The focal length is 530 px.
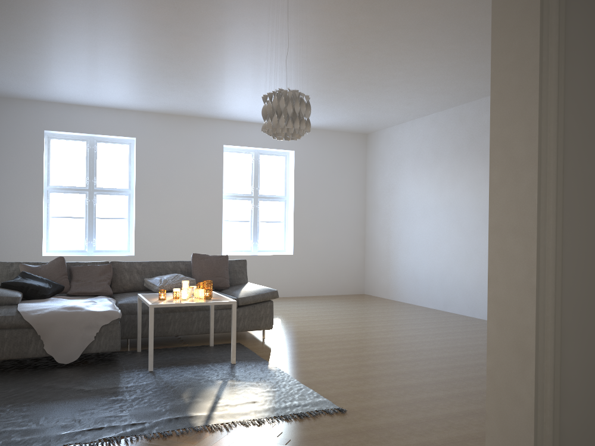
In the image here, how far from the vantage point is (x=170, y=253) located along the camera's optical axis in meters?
7.86

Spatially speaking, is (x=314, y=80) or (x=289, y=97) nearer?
(x=289, y=97)

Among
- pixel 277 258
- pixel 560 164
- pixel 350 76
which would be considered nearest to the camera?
pixel 560 164

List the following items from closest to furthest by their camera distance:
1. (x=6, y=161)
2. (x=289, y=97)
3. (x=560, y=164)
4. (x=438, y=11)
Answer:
(x=560, y=164)
(x=289, y=97)
(x=438, y=11)
(x=6, y=161)

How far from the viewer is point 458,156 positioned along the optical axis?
7.10 metres

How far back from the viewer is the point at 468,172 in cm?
691

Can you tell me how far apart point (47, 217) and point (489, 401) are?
7331mm

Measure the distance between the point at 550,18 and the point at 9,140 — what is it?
7.35 metres

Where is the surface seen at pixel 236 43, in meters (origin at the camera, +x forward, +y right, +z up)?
(4.89, -0.56, 1.65)

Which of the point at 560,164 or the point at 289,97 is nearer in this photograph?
the point at 560,164

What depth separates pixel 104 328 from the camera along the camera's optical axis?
413cm

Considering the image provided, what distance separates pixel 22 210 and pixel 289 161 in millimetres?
4069

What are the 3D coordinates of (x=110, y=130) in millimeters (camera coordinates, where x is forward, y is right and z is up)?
(7551, -2666, 1324)

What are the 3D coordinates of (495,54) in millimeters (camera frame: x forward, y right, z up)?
(1278, 475, 405)

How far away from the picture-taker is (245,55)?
5216mm

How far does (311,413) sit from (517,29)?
95.4 inches

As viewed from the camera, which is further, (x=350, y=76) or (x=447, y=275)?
(x=447, y=275)

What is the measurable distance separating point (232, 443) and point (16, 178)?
5873 millimetres

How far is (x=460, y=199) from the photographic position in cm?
703

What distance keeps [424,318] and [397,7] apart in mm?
3921

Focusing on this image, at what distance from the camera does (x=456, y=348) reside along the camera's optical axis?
4.91m

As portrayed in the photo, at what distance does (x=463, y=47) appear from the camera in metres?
4.92

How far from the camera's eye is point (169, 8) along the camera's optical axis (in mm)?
4132
